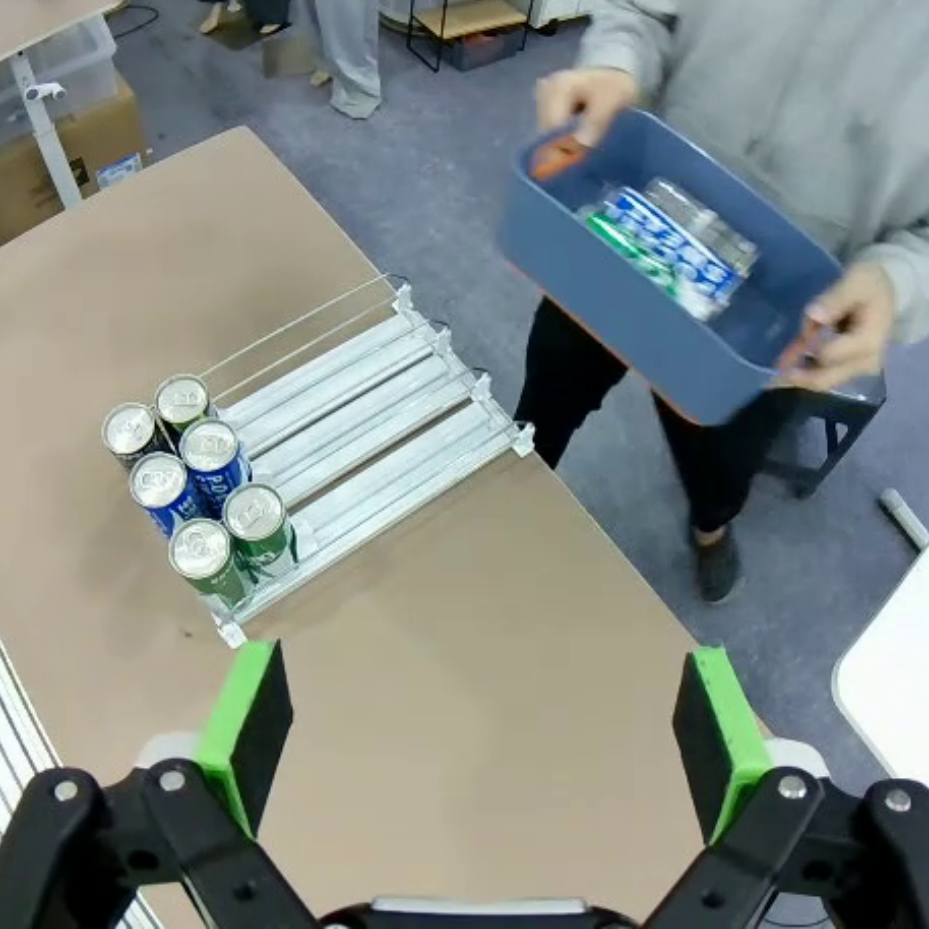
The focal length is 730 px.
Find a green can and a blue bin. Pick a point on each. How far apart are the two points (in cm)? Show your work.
Green can: at (257, 521), depth ≈ 58.1 cm
Blue bin: at (708, 368), depth ≈ 61.2 cm
Offset across the image ≈ 40.3 cm
Depth offset = 61.2 - 58.1 = 3.1 cm
Total distance = √(offset across the image² + depth offset²) = √(40.3² + 3.1²) = 40.4 cm
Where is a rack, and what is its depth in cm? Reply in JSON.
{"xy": [364, 419], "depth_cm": 78.2}
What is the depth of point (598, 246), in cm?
60.9
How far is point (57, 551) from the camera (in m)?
0.686
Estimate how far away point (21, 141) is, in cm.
161.8
